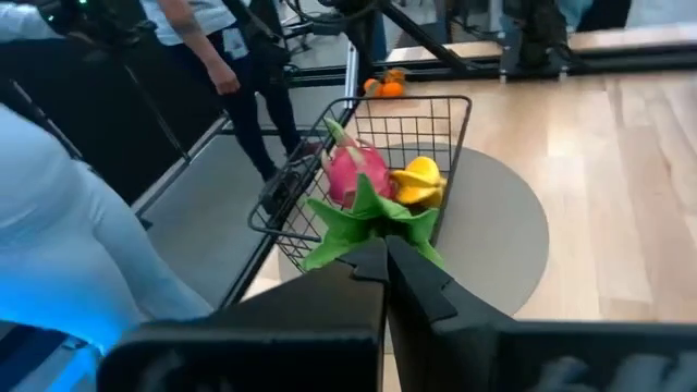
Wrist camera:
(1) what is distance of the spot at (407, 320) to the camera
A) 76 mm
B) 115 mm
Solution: A)
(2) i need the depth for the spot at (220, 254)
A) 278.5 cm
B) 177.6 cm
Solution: B)
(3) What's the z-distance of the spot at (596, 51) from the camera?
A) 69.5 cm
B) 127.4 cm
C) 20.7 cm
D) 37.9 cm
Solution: A)
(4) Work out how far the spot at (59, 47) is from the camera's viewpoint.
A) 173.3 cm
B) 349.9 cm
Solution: A)
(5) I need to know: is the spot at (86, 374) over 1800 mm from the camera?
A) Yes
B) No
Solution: B)
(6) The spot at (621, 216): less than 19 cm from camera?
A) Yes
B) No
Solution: B)
